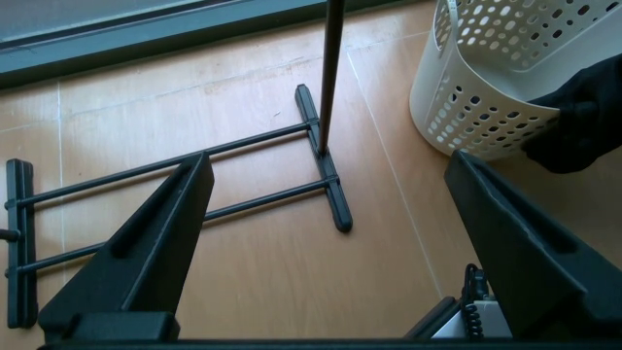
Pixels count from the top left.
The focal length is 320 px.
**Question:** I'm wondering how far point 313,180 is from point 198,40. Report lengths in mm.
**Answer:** 541 mm

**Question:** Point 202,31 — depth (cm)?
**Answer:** 89.8 cm

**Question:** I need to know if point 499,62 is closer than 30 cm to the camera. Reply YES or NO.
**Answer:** NO

